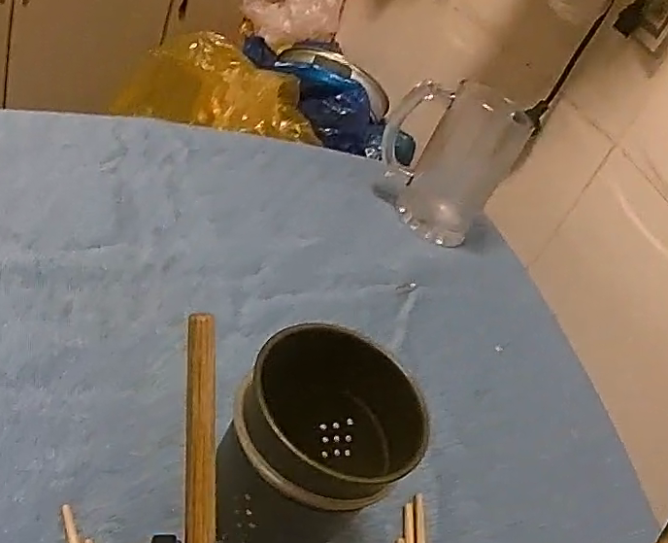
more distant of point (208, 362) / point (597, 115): point (597, 115)
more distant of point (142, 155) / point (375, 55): point (375, 55)
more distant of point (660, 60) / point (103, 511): point (660, 60)
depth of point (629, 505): 439 mm
